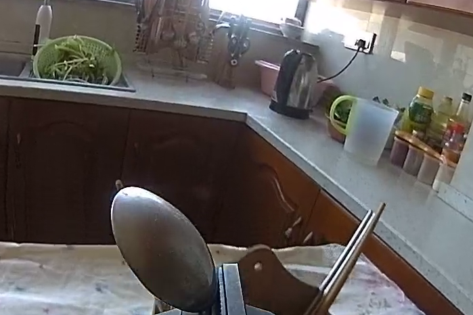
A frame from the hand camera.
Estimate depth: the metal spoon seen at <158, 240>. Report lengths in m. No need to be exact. I'd estimate 0.10 meters.
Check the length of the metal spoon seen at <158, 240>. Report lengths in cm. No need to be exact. My estimate is 4 centimeters.
